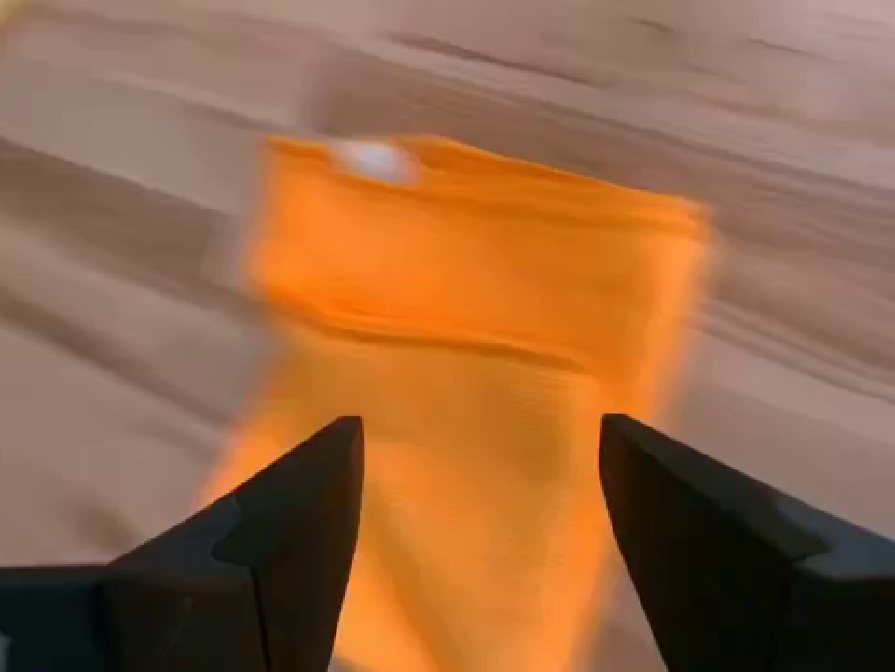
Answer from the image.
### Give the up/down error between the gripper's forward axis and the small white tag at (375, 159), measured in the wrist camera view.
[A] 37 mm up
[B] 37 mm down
A

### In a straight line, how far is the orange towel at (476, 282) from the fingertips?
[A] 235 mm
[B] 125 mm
B

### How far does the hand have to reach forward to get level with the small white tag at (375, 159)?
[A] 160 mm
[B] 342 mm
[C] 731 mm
A

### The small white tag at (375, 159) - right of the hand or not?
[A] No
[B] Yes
A

